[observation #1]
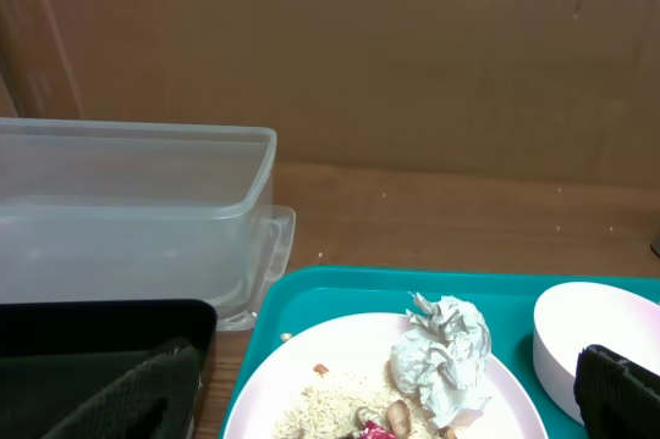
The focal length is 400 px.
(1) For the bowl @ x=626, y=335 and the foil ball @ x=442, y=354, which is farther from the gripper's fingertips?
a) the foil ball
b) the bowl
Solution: b) the bowl
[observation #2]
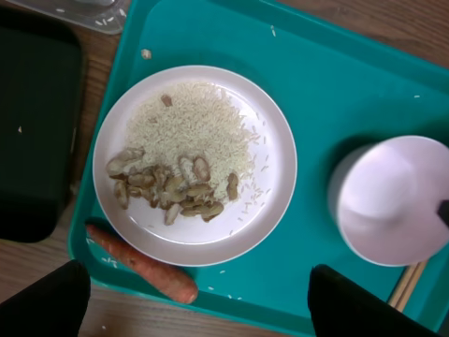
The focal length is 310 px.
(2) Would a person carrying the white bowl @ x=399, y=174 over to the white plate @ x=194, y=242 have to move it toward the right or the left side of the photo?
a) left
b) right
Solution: a) left
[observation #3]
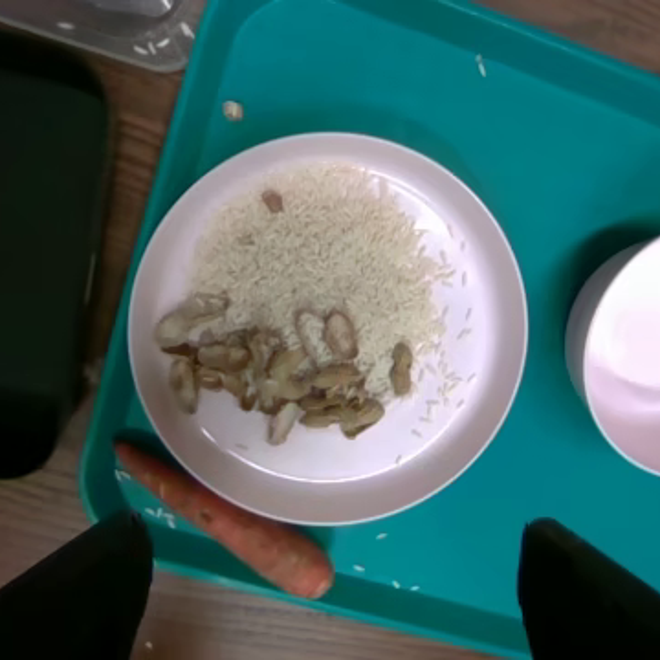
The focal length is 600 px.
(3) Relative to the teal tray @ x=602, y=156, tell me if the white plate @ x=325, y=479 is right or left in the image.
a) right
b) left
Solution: b) left
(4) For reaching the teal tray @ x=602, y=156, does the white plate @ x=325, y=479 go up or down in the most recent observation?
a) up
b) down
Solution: a) up
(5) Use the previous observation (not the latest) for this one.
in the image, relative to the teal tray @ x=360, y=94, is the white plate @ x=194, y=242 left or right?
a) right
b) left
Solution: b) left
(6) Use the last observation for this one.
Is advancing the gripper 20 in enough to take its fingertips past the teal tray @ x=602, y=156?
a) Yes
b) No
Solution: a) Yes
